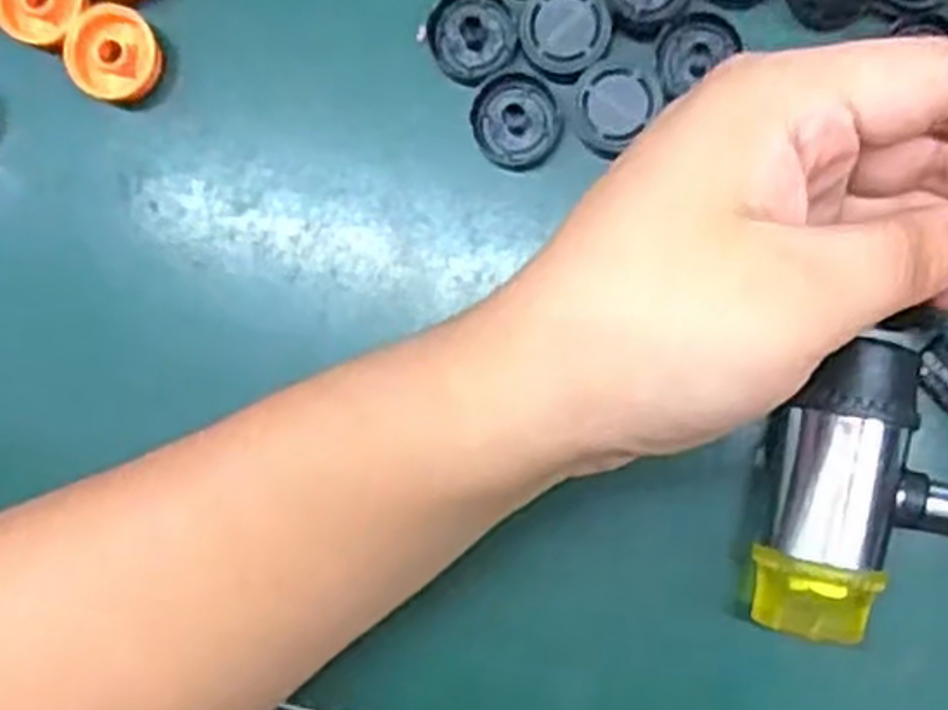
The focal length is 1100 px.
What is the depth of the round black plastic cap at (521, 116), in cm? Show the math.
Edges: (516, 71), (516, 172)
Physical span ≈ 2.8 cm
Span in pixels = 172 - 71 = 101 px
Depth = focal length · physical span / span in pixels = 1100 · 2.8 / 101 = 30.5 cm
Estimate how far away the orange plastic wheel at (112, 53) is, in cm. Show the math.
Edges: (61, 53), (163, 53)
Physical span ≈ 2.9 cm
Span in pixels = 163 - 61 = 102 px
Depth = focal length · physical span / span in pixels = 1100 · 2.9 / 102 = 31.3 cm
